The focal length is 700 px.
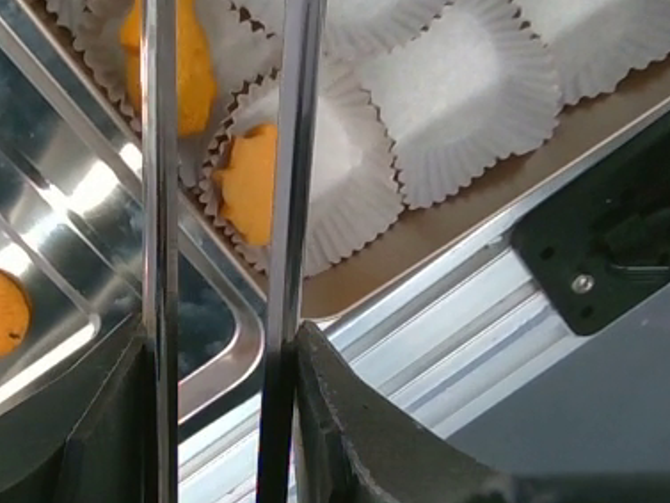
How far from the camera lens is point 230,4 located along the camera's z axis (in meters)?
0.21

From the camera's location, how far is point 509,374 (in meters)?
0.34

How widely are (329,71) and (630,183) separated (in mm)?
142

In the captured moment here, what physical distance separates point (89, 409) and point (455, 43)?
0.21m

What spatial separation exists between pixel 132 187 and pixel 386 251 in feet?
0.32

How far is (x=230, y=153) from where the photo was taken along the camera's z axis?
237 millimetres

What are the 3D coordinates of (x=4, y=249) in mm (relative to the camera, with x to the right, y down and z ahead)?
(-128, 0, 256)

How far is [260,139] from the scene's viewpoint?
24.3 cm

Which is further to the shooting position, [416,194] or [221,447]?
[221,447]

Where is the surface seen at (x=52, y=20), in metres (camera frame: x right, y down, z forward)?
(-0.084, -0.069, 0.195)

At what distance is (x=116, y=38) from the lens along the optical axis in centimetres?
20.5

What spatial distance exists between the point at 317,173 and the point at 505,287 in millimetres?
109

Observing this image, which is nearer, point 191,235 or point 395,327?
point 191,235

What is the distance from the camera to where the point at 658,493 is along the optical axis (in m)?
0.04

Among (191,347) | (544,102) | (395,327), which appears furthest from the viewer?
(395,327)

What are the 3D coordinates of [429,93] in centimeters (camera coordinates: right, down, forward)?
(3.5, -6.0, 26.6)

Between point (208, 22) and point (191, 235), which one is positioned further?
point (191, 235)

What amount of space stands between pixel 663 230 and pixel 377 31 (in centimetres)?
15.8

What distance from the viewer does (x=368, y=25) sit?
24.0 cm

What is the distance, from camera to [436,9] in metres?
0.23

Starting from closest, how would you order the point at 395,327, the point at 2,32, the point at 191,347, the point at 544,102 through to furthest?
the point at 2,32 → the point at 544,102 → the point at 191,347 → the point at 395,327

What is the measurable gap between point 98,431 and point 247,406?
0.792 ft

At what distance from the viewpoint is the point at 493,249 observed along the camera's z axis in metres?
0.31
